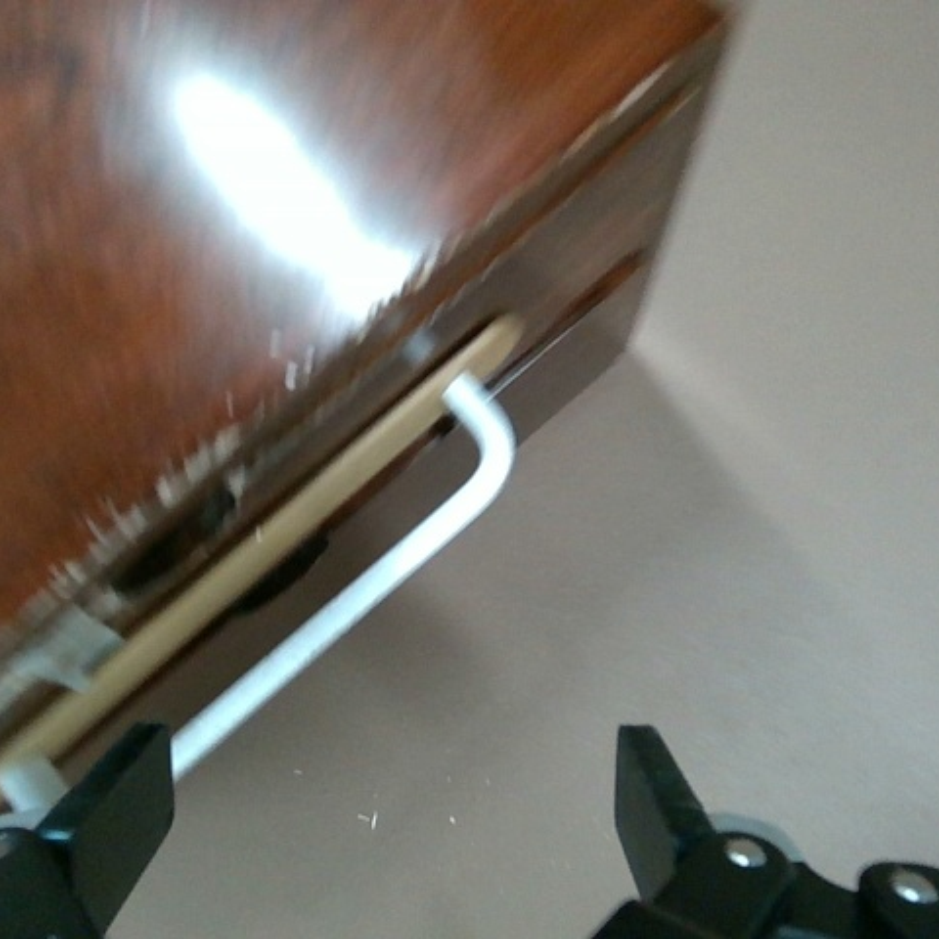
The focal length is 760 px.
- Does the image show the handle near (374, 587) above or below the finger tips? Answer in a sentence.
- In the image, the handle near (374, 587) is above the finger tips.
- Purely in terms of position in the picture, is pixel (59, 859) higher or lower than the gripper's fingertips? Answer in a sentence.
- In the picture, pixel (59, 859) appears lower than the gripper's fingertips.
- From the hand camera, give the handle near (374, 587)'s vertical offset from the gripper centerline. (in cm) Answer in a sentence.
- In the gripper's frame, the handle near (374, 587) sits relative to its pointing line, up or down, at 2.9 centimetres up.
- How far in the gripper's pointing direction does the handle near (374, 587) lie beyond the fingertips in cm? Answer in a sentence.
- The along-axis distance from the fingertips to the handle near (374, 587) works out to 4.3 centimetres.
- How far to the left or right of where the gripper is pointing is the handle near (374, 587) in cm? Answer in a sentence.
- The side offset from the fingertips to the handle near (374, 587) works out to 0.7 centimetres left.
